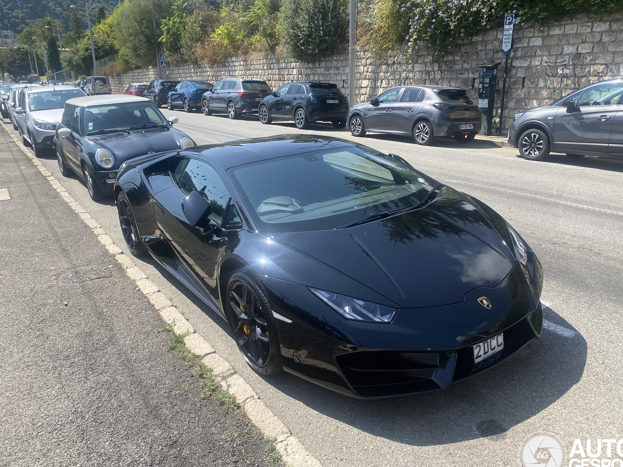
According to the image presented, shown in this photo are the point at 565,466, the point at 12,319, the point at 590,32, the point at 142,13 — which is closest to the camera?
the point at 565,466

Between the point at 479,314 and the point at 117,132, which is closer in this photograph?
the point at 479,314

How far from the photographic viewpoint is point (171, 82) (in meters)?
31.8

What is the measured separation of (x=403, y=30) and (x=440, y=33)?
6.27 ft

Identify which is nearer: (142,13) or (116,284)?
(116,284)

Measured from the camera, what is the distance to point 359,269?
108 inches

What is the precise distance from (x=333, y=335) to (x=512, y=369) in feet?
4.17

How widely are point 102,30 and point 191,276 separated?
84.8m

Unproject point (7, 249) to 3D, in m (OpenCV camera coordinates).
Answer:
(-3.75, 0.19, 5.92)

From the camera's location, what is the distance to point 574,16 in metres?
13.7

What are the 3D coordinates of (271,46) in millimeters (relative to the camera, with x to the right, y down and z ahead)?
(-2385, -11308, 29150)

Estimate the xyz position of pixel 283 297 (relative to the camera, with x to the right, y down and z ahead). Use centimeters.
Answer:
(-16, 37, 274)

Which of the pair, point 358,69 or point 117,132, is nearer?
point 117,132

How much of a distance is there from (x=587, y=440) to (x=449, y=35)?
54.6ft

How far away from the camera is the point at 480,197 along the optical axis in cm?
751

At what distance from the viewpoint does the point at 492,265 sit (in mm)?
2917

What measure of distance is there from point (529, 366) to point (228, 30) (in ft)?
116

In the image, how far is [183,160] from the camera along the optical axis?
4449 millimetres

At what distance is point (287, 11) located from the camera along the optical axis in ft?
79.4

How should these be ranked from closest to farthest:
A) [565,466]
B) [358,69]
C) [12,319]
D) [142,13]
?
[565,466] → [12,319] → [358,69] → [142,13]

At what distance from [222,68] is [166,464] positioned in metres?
35.7

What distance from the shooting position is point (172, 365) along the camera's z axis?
3.34 meters

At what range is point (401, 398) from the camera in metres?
2.85
